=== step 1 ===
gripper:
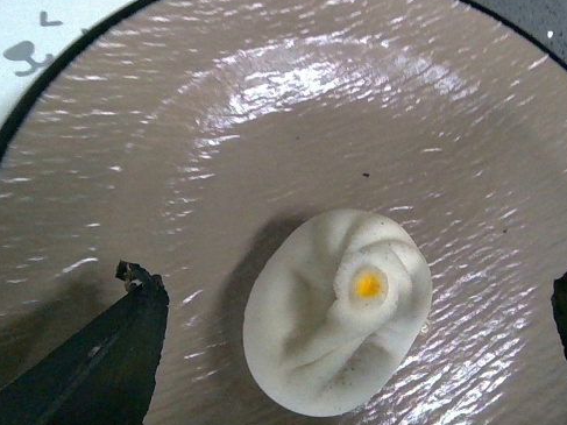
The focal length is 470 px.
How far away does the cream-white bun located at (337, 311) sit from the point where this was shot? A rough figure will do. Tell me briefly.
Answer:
Roughly 111 millimeters from the viewpoint.
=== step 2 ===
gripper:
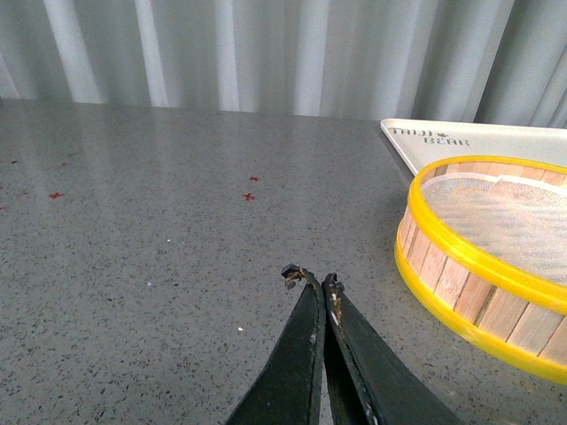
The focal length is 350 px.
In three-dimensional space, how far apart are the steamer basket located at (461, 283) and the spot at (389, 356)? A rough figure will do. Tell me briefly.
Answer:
Roughly 188 millimeters in a straight line.
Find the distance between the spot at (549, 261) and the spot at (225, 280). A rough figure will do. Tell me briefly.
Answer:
About 258 millimeters.
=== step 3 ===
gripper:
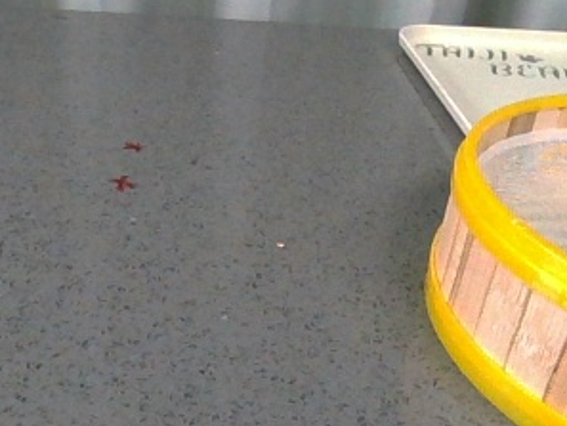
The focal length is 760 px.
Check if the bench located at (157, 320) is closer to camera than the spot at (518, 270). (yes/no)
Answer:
no
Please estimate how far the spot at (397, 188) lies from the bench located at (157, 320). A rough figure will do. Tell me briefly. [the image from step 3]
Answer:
Estimated: 181 millimeters.
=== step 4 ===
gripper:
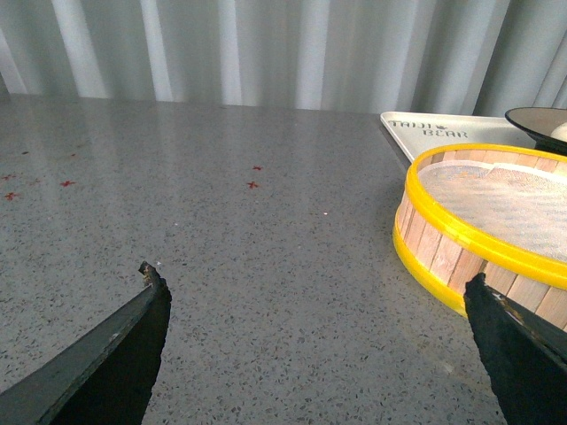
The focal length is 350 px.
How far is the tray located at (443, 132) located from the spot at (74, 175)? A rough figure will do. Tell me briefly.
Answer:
Just about 583 millimeters.
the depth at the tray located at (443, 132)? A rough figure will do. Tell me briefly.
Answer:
About 625 millimeters from the camera.
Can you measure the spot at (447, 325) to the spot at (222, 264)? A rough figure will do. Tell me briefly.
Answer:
About 173 millimeters apart.
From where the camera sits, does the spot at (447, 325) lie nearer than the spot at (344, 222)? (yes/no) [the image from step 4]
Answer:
yes
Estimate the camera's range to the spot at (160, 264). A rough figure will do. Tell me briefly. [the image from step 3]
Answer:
Approximately 340 millimeters.
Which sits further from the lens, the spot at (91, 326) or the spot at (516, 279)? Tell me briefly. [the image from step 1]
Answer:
The spot at (516, 279), it's more distant.
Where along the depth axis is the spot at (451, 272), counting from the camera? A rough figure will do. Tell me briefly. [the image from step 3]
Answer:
I'd say 305 millimeters.
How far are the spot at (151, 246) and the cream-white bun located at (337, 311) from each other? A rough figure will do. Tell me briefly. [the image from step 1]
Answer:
Looks like 56 millimeters.
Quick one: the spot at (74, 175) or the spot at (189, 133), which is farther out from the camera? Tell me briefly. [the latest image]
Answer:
The spot at (189, 133) sits farther back.
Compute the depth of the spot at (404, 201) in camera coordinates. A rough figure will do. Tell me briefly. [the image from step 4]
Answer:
305 millimeters, roughly.
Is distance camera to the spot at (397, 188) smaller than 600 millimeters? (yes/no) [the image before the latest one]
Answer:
yes
